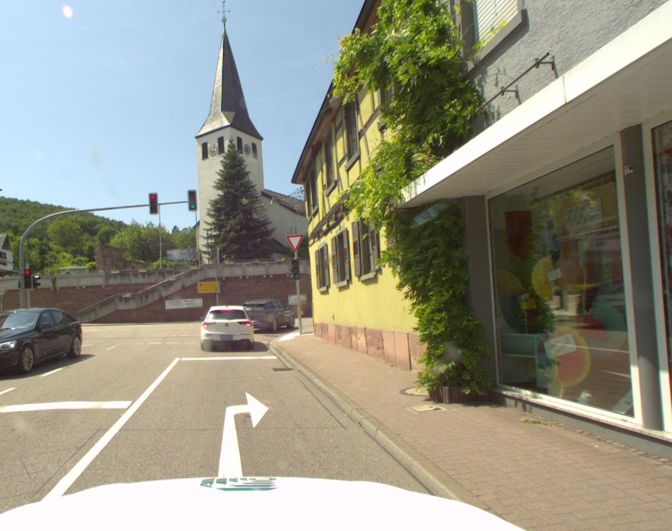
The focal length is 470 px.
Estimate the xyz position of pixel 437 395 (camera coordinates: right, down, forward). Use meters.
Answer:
(1.25, 1.70, 6.44)

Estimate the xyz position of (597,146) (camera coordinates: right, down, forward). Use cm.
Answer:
(221, -101, 486)

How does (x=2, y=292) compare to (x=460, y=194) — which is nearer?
(x=460, y=194)

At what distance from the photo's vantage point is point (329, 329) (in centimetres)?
1595

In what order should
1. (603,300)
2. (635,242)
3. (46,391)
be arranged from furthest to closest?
(46,391), (603,300), (635,242)

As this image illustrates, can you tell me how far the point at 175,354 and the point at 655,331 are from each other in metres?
11.5

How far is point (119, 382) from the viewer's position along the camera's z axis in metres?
8.13

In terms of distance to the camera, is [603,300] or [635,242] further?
[603,300]

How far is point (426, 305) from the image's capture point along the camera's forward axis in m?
6.44

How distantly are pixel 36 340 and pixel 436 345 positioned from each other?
375 inches

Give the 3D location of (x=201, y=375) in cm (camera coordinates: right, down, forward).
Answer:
(-283, 227, 929)

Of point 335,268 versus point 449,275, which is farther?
point 335,268

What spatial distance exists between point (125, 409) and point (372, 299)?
641 centimetres

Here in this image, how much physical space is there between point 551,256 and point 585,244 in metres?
0.77

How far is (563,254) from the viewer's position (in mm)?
6185

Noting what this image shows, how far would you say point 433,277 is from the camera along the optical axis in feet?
21.9

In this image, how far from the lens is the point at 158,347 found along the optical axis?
49.6 feet

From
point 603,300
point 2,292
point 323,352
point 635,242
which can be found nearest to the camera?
point 635,242

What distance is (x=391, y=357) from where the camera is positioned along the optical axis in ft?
32.7

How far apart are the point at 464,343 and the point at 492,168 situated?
227 cm

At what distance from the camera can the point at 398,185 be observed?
6.71 m

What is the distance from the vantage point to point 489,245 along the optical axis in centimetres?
657

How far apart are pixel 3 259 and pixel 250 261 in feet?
87.9
